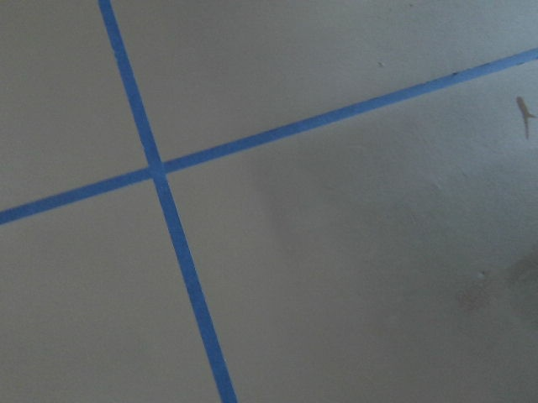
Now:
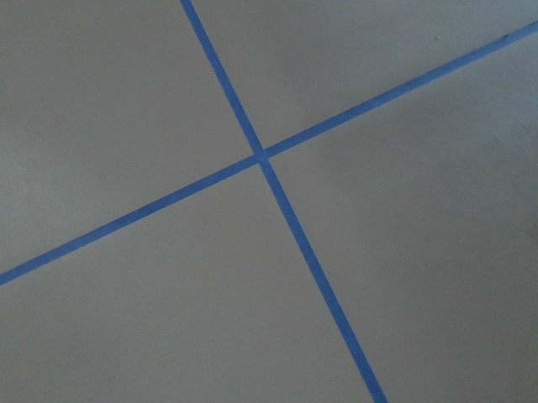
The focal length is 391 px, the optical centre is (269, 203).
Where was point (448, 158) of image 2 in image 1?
[378, 200]
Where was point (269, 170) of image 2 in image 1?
[164, 189]
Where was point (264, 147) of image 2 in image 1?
[163, 160]
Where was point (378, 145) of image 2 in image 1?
[300, 176]
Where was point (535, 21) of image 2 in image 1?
[486, 62]
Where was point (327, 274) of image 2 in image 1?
[217, 328]
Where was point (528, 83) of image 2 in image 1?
[473, 128]
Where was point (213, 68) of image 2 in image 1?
[117, 57]
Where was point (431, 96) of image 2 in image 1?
[367, 127]
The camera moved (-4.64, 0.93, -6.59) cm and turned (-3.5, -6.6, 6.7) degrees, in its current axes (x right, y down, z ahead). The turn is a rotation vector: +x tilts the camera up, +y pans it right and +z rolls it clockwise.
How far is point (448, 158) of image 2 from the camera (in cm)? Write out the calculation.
Match in image 1: (378, 200)
Lens distortion: small
Corrected for the turn = (378, 200) rotated by (3.5, 6.6, -6.7) degrees = (426, 160)
Parallax in x = 426 - 448 = -22 px
Pixels from centre = 426 - 269 = 157 px
Depth = (focal length · move right - pixels from centre · move ahead) / parallax = (391 · (-4.64) - 157 · (-6.59)) / (-22) = (-1814.24 - (-1034.63)) / (-22) = -779.61 / (-22) = 35.4 cm
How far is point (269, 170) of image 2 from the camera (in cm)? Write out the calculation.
Match in image 1: (164, 189)
Lens distortion: small
Corrected for the turn = (164, 189) rotated by (3.5, 6.6, -6.7) degrees = (208, 175)
Parallax in x = 208 - 269 = -61 px
Pixels from centre = 208 - 269 = -61 px
Depth = (focal length · move right - pixels from centre · move ahead) / parallax = (391 · (-4.64) - (-61) · (-6.59)) / (-61) = (-1814.24 - 401.99) / (-61) = -2216.23 / (-61) = 36.3 cm
